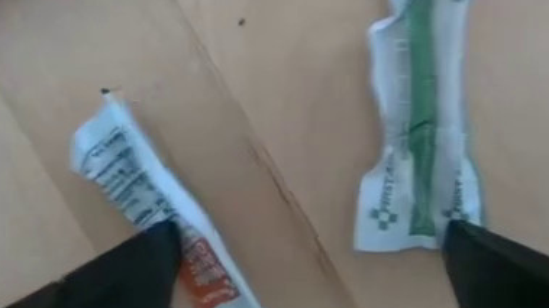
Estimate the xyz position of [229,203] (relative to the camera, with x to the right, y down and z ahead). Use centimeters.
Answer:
(-1.2, 1.3, 12.2)

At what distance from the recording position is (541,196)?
0.125 meters

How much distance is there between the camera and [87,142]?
0.362 ft

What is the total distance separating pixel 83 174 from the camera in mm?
111

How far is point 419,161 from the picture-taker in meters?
0.115

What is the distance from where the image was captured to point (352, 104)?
12.2cm

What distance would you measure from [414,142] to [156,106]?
0.065m

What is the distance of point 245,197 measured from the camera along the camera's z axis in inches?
4.81

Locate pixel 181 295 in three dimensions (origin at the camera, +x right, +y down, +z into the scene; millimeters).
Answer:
(-25, 37, 123)

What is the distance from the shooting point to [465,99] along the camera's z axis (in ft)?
0.400

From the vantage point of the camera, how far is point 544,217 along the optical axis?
0.125m

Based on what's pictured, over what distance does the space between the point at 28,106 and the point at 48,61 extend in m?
0.013

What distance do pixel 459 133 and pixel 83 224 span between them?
9.8 cm

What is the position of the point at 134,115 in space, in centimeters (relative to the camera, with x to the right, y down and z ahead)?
(-3.6, -1.0, 12.0)

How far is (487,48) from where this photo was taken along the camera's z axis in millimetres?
122

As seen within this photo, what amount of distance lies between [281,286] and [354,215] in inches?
1.06

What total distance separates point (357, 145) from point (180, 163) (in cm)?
4.6
